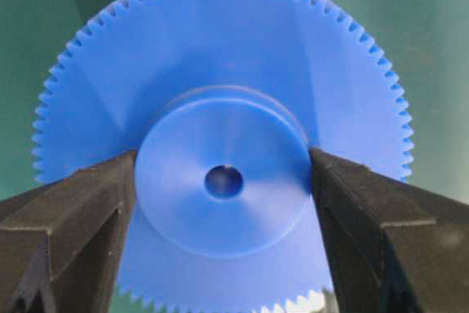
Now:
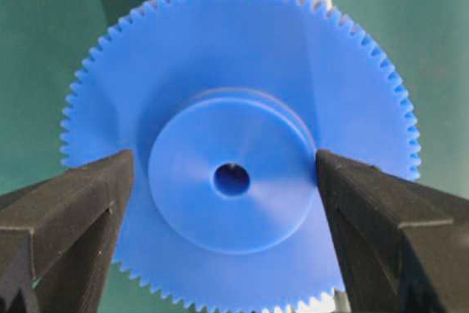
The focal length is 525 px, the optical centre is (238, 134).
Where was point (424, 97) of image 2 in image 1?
[410, 90]
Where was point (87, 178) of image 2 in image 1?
on the gripper
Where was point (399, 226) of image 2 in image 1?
on the gripper
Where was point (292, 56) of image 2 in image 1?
[246, 51]
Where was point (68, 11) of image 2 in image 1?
[42, 13]
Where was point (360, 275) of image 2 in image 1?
on the gripper
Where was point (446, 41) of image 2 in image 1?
[429, 31]
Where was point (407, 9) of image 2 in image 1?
out of view
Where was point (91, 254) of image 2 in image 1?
on the gripper
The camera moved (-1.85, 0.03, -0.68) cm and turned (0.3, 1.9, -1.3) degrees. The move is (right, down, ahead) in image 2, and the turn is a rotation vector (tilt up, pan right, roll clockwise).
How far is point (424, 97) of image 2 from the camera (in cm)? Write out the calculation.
Same point in image 1: (410, 90)
Lens distortion: small
Without the rotation = (410, 90) rotated by (-0.3, -1.9, 1.3) degrees = (392, 97)
Disparity in x = 392 − 424 = -32 px
Pixels from centre = 392 − 238 = 154 px
Depth = (focal length × move right − pixels from centre × move ahead) ÷ disparity = (525 × (-1.85) − 154 × (-0.68)) ÷ (-32) = (-971.25 − (-104.72)) ÷ (-32) = -866.53 ÷ (-32) = 27.1 cm
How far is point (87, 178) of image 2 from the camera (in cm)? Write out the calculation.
Same point in image 1: it moves with the camera, so can't triangulate
Depth ≈ 13.1 cm
